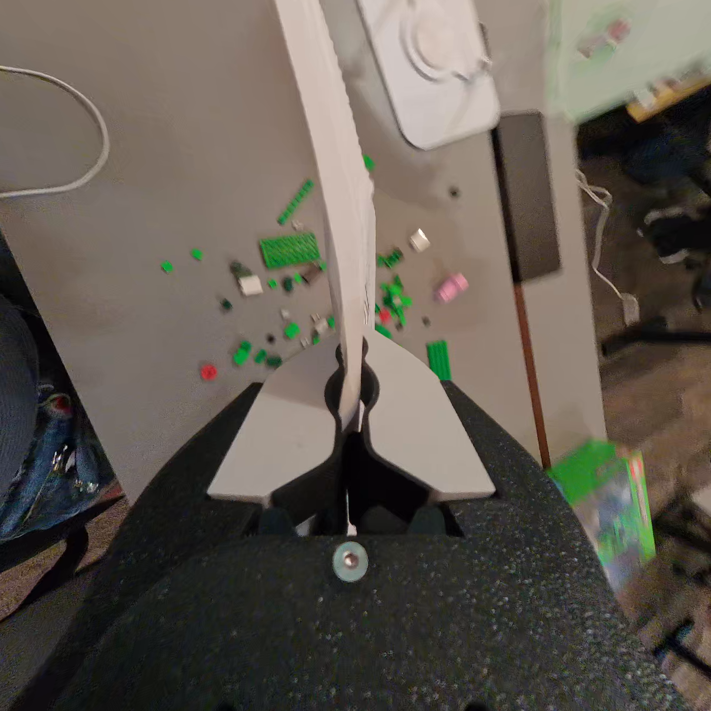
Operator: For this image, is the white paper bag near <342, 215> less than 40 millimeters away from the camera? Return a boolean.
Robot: False
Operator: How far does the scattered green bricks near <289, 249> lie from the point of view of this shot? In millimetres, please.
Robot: 351
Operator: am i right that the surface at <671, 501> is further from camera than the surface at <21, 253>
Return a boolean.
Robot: True
